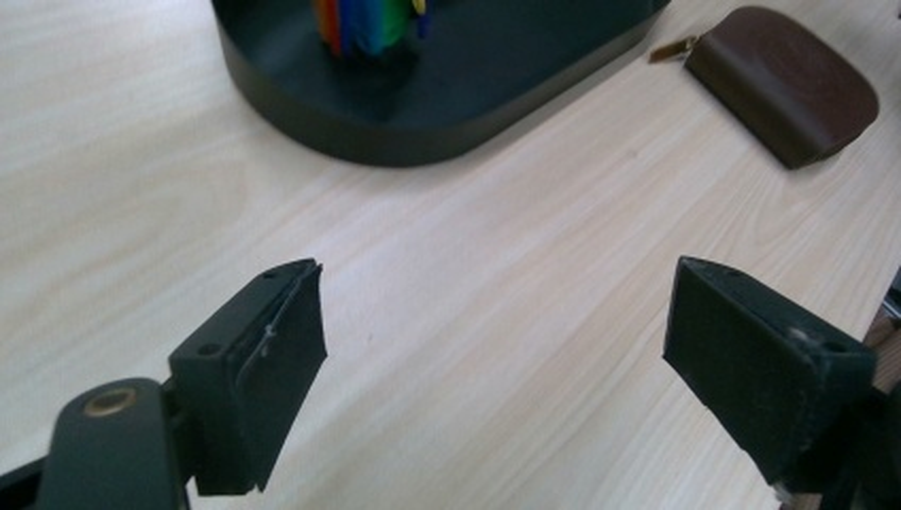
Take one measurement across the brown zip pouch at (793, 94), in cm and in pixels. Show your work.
Actual span: about 10.1 cm
Opposite edges: (712, 30), (850, 140)
Span in pixels = sqrt((850 - 712)^2 + (140 - 30)^2) = 176 px
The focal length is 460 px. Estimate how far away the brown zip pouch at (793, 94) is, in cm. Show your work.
Distance = focal length * actual span / span in pixels = 460 * 10.1 / 176 = 26.4 cm
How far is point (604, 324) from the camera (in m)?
0.205
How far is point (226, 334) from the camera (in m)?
0.069
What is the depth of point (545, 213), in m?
0.222
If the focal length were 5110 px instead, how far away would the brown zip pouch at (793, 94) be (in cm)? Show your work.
Distance = focal length * actual span / span in pixels = 5110 * 10.1 / 176 = 293.2 cm
